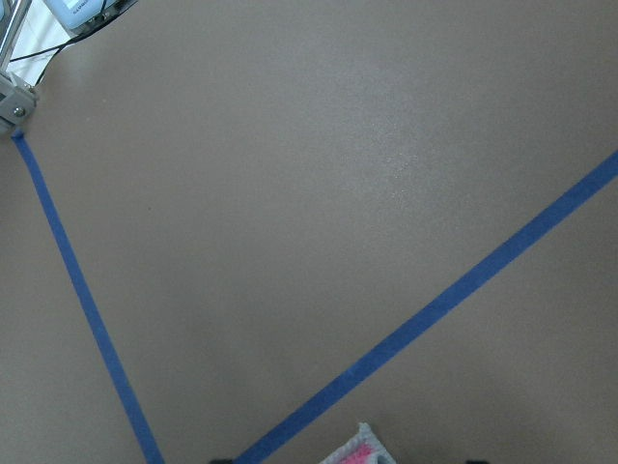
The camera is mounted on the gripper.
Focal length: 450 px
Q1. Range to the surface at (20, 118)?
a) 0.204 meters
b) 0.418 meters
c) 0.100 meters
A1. b

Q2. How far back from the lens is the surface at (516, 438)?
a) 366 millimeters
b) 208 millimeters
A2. b

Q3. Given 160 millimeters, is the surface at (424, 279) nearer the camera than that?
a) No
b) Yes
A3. a

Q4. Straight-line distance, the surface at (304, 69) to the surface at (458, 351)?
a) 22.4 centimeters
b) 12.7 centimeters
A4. a

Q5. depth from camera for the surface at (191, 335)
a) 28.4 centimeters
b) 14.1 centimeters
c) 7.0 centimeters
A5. a

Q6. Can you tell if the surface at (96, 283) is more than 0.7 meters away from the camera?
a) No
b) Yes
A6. a

